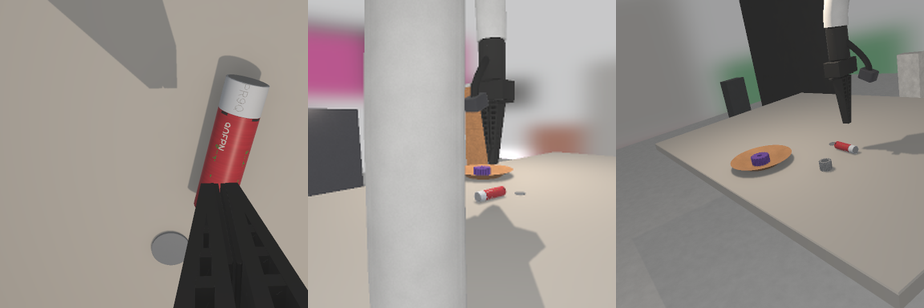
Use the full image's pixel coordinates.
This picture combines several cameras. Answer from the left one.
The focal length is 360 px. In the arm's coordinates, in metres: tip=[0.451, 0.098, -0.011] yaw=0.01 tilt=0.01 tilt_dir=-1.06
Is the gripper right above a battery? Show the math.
Battery: pixel (233, 130)
Spot straight below the gripper: (205, 132)
Offset right in the image ≈ 0.012 m
Offset up in the image ≈ 0.008 m
Image right, in the arm's axes = (cos(yaw), sin(yaw)) = (cos(0.01), sin(0.01)) = (1.000, 0.010)
Image up, in the arm's axes = (-sin(yaw), cos(yaw)) = (-0.010, 1.000)
Move = offset right × image right + offset up × image up = 0.012 × (1.000, 0.010) + 0.008 × (-0.010, 1.000) = (0.012, 0.008) m
Target = tip + move = (0.451, 0.098) + (0.012, 0.008) = (0.463, 0.106) m
Distance to move = √(0.012² + 0.008²) = 0.014 m
Lined up (within 0.02 m)? 0.014 < 0.02, so yes
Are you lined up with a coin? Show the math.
Coin: pixel (169, 247)
Spot straight below the gripper: (205, 132)
Offset right in the image ≈ -0.021 m
Offset up in the image ≈ -0.071 m
Image right, in the arm's axes = (cos(yaw), sin(yaw)) = (cos(0.01), sin(0.01)) = (1.000, 0.010)
Image up, in the arm's axes = (-sin(yaw), cos(yaw)) = (-0.010, 1.000)
Move = offset right × image right + offset up × image up = -0.021 × (1.000, 0.010) + (-0.071) × (-0.010, 1.000) = (-0.020, -0.071) m
Target = tip + move = (0.451, 0.098) + (-0.020, -0.071) = (0.431, 0.027) m
Distance to move = √((-0.020)² + (-0.071)²) = 0.074 m
Lined up (within 0.02 m)? 0.074 ≥ 0.02, so no
